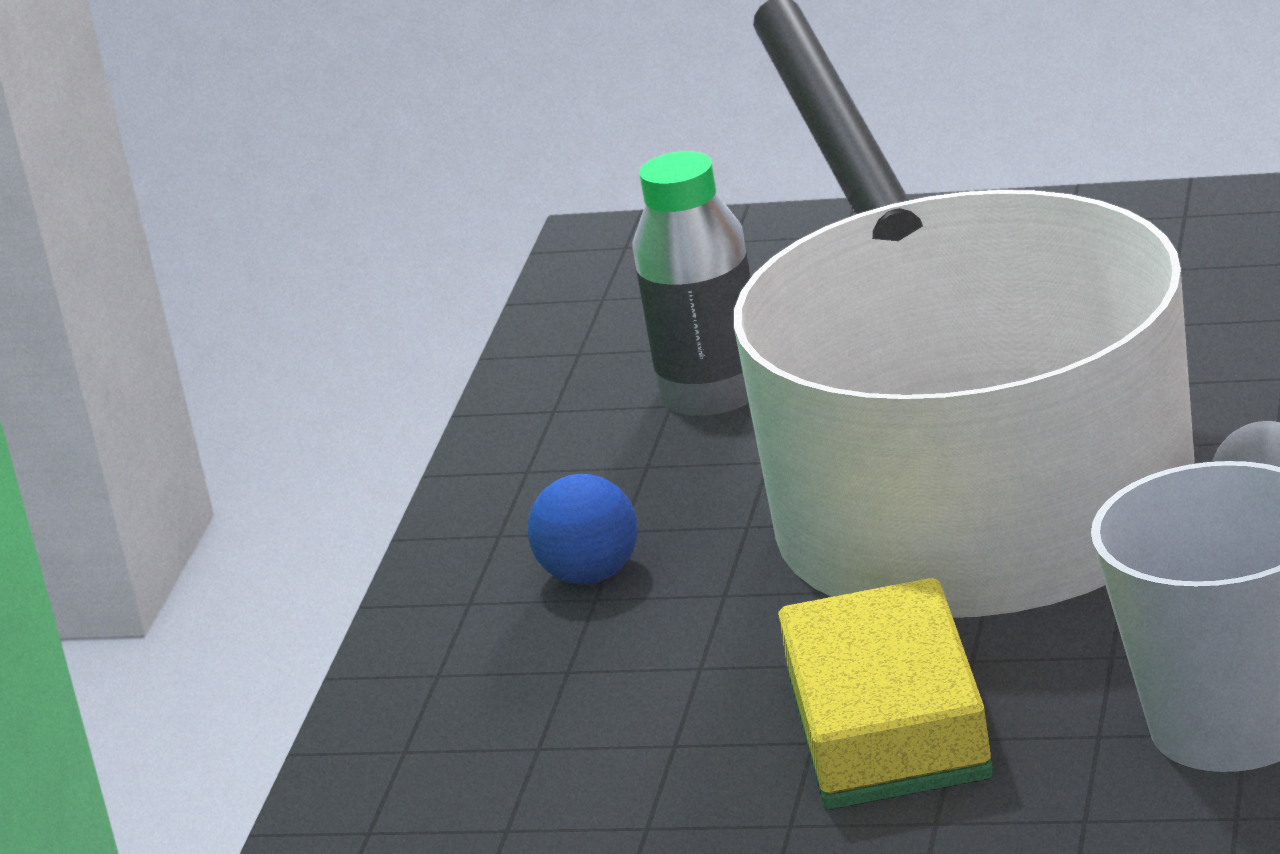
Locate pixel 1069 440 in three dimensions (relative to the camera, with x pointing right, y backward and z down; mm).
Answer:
(156, -1383, 5)

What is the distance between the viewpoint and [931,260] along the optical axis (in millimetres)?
1524

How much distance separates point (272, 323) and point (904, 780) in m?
2.249

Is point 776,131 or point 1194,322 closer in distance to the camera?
point 1194,322

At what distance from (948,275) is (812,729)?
11.03 inches

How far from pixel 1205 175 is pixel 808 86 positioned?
193.8 centimetres

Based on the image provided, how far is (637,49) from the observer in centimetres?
394.9

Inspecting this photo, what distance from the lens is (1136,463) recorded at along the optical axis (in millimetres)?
1406

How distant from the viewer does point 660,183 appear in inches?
60.86

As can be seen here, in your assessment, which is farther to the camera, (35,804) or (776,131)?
(776,131)

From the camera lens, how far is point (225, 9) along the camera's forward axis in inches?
166.94

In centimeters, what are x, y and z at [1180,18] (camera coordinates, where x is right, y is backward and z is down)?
(54.0, -379.6, -40.8)

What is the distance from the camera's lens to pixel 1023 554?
55.14 inches

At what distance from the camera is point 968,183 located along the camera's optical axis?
353.9 cm

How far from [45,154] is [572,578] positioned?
150.4 centimetres

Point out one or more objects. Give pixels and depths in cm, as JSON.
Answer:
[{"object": "ball", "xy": [582, 529], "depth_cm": 145.3}, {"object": "sponge", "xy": [885, 693], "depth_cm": 132.1}]

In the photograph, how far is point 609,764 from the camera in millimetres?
1366

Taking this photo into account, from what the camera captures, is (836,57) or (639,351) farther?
(836,57)
